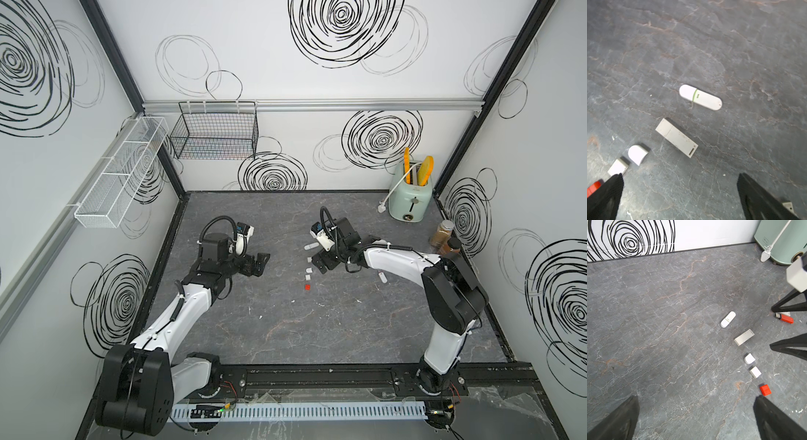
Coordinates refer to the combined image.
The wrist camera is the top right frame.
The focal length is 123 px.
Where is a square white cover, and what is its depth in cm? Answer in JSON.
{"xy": [618, 167], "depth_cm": 14.9}
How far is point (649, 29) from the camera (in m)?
0.190
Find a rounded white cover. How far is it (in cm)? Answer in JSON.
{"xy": [638, 153], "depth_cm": 15.2}
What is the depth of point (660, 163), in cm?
15.8
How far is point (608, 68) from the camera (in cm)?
17.8
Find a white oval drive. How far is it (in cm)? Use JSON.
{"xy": [700, 97], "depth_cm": 16.7}
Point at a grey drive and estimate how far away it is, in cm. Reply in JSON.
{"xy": [677, 137], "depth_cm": 15.7}
